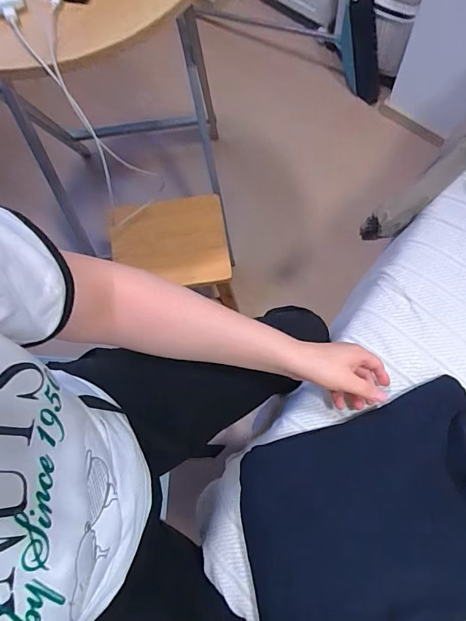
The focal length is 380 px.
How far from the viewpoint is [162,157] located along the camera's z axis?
1.499 meters

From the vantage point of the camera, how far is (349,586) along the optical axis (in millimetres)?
389

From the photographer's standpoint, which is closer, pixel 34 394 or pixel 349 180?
pixel 34 394

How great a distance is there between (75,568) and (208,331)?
0.251 meters

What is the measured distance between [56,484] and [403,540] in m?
0.389

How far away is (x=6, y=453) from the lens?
247 millimetres

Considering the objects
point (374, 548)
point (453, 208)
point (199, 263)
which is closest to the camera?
point (374, 548)

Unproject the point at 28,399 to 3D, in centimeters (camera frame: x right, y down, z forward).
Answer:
(-13.1, 6.2, 26.5)

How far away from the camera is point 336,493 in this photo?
44.6 centimetres

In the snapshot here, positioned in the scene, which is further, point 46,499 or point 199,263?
point 199,263

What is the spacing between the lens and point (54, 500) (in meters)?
0.265

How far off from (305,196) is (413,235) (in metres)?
0.711

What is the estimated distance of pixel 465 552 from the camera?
0.381 meters

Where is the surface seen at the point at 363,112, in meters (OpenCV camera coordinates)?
(0.510, -0.721, 1.548)

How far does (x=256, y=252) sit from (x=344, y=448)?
0.947 metres

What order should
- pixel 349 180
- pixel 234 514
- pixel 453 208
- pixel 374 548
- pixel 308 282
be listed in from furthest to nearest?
pixel 349 180, pixel 308 282, pixel 453 208, pixel 234 514, pixel 374 548

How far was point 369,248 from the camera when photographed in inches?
47.39

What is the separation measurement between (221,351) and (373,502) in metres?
0.273

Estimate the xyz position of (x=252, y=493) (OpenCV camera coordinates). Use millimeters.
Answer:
(27, 240, 461)

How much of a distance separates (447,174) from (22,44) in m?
0.642

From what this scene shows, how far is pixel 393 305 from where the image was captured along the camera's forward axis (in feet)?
1.884

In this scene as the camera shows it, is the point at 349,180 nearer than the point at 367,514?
No

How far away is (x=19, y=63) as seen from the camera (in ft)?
1.984
